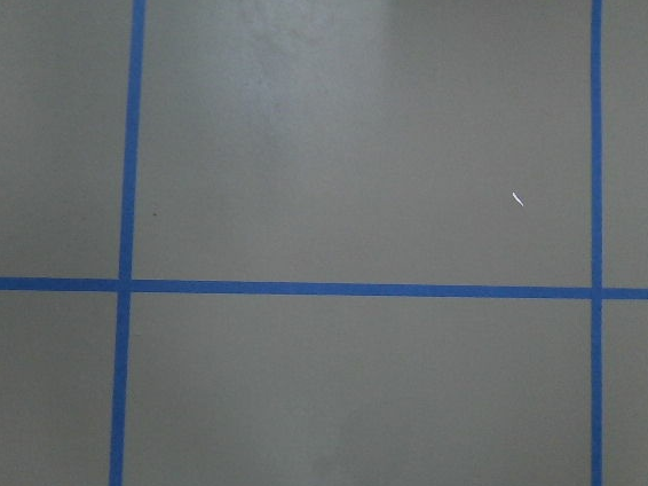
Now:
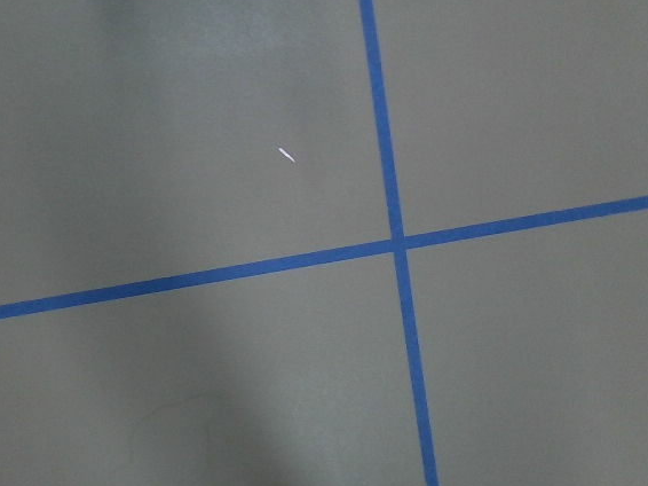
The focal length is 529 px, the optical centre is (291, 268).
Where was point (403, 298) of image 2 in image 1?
[595, 342]
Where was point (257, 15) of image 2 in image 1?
[510, 84]
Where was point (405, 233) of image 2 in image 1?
[604, 285]
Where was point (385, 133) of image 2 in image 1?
[597, 199]
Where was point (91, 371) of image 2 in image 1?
[317, 360]
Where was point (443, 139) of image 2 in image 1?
[642, 213]
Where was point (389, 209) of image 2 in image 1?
[593, 262]
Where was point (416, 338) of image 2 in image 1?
[600, 380]
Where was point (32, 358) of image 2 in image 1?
[267, 338]
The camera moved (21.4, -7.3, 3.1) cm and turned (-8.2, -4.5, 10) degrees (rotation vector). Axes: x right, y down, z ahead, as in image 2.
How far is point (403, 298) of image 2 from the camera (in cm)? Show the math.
Same point in image 1: (595, 342)
Lens distortion: small
Corrected for the turn = (595, 342) rotated by (8.2, 4.5, -10) degrees = (654, 208)
Disparity in x = 654 − 403 = 251 px
Pixels from centre = 654 − 291 = 363 px
Depth = (focal length × move right − pixels from centre × move ahead) ÷ disparity = (529 × 21.4 − 363 × 3.1) ÷ 251 = (11320.6 − 1125.3) ÷ 251 = 10195.3 ÷ 251 = 40.6 cm
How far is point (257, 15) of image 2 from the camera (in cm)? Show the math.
Same point in image 1: (510, 84)
Lens distortion: small
Corrected for the turn = (510, 84) rotated by (8.2, 4.5, -10) degrees = (531, -58)
Disparity in x = 531 − 257 = 274 px
Pixels from centre = 531 − 291 = 240 px
Depth = (focal length × move right − pixels from centre × move ahead) ÷ disparity = (529 × 21.4 − 240 × 3.1) ÷ 274 = (11320.6 − 744) ÷ 274 = 10576.6 ÷ 274 = 38.6 cm
